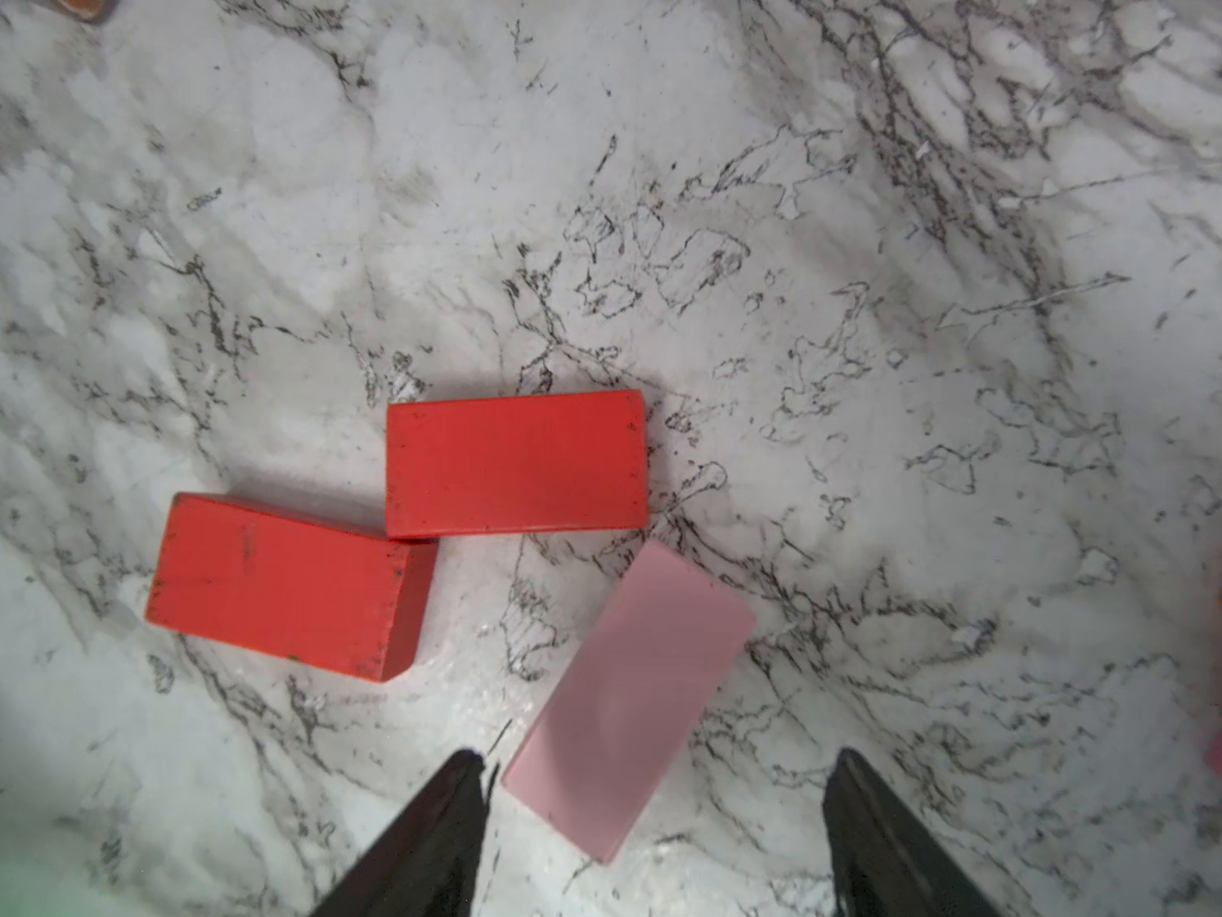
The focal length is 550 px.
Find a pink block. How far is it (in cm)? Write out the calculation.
Pixel: (653, 663)
Endpoints: (553, 825), (706, 575)
Span in the image = sqrt((706 - 553)^2 + (825 - 575)^2) = 293 px
Physical span: about 6.0 cm
Depth = focal length * physical span / span in the image = 550 * 6.0 / 293 = 11.3 cm
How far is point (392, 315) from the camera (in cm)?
14.6
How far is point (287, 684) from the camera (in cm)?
14.0
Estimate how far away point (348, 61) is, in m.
0.153
